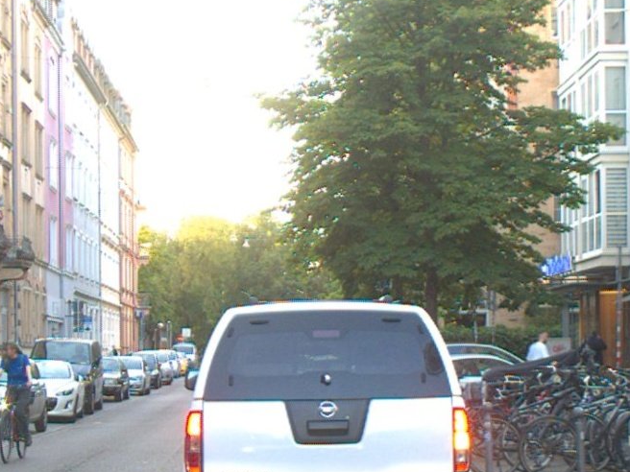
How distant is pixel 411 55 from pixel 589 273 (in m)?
16.9

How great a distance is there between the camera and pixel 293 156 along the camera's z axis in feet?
121

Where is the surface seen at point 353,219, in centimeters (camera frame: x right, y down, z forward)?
(87, -35, 3481)

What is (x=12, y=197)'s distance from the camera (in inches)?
2291

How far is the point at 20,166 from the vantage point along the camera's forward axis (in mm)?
59688

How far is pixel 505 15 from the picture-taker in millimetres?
33644

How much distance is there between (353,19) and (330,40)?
115 cm

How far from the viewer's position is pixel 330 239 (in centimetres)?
3693

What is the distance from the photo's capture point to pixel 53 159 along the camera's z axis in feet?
231

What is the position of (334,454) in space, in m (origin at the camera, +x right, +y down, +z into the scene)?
(0.11, 1.22, 9.01)

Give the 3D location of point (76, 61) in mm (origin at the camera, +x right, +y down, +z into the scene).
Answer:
(-11917, -8246, 77592)

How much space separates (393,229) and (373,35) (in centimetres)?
457

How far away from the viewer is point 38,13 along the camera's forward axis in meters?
65.3

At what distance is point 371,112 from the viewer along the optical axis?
3852 centimetres

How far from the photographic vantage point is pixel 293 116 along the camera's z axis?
3754 cm
